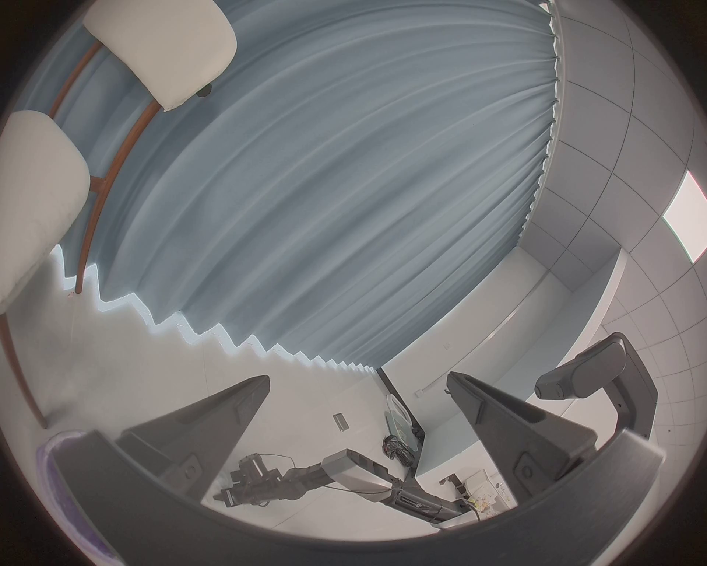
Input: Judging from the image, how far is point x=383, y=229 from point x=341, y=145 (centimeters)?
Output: 35.3cm
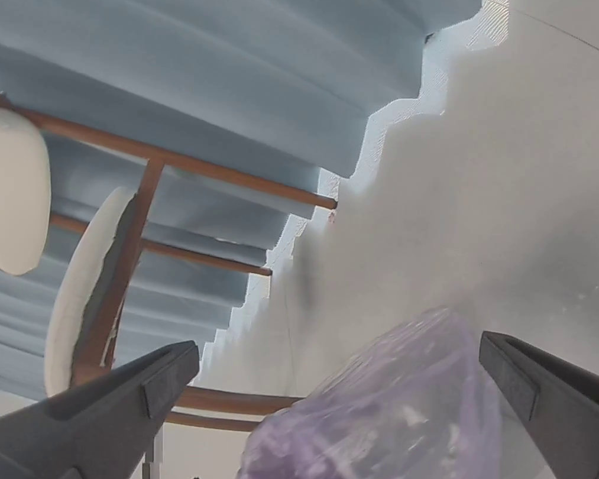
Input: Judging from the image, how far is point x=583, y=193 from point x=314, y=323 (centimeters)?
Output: 54.9cm
